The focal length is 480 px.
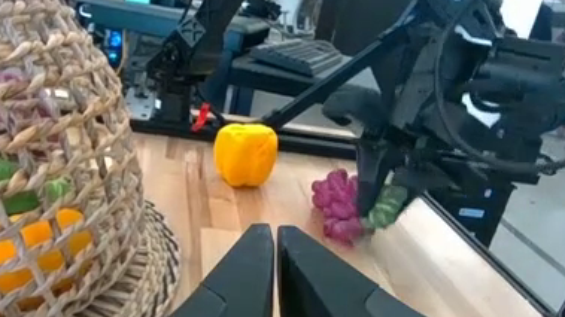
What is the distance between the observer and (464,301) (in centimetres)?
39.2

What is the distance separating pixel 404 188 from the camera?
1.412 feet

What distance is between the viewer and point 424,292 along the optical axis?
39.3 centimetres

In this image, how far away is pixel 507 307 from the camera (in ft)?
1.307

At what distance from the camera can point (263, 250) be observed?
9.1cm

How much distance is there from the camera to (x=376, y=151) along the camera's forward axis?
0.436 meters

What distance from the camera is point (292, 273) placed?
0.086 metres

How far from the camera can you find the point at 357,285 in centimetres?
7.5
